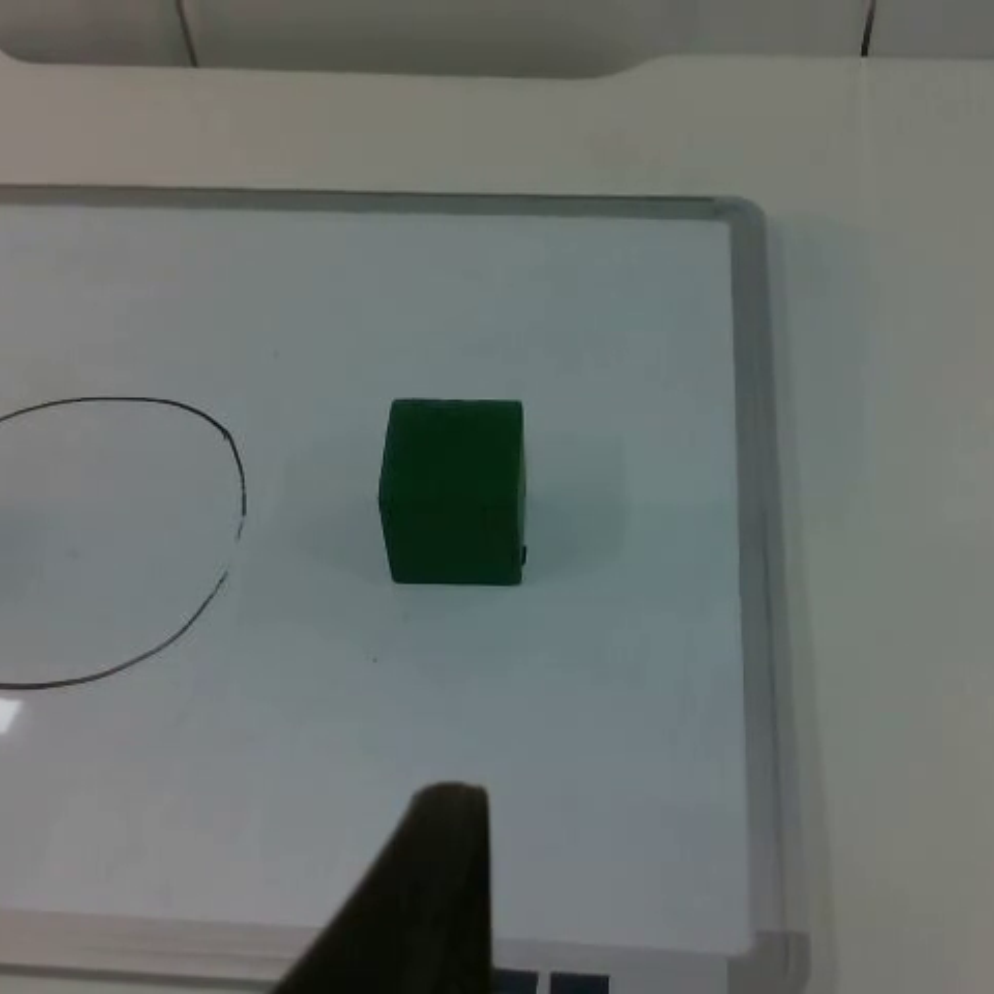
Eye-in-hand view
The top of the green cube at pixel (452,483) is 6 cm above the tabletop.
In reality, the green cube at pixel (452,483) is 5 cm wide.
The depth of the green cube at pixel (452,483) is 43 cm.
